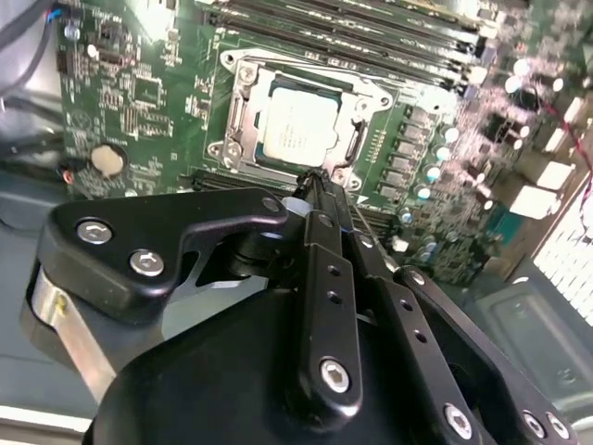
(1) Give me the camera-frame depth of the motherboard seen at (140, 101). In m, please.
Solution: 0.223 m
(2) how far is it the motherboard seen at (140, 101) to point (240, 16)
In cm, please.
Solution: 8.0 cm
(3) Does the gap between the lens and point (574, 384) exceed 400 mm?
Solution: no
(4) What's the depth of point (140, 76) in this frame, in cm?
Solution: 21.6 cm
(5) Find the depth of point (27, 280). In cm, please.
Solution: 19.2 cm
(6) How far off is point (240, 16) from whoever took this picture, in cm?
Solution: 19.6 cm
